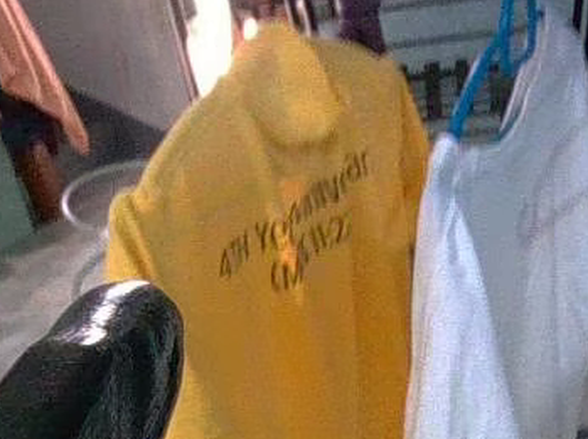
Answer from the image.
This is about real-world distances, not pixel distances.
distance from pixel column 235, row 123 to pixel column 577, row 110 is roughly 28 centimetres
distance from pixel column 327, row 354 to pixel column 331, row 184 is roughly 15 centimetres
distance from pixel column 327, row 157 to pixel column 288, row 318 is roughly 14 centimetres
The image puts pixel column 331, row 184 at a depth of 58 centimetres.
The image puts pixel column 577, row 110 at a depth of 57 centimetres.
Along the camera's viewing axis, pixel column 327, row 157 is 57 centimetres out.
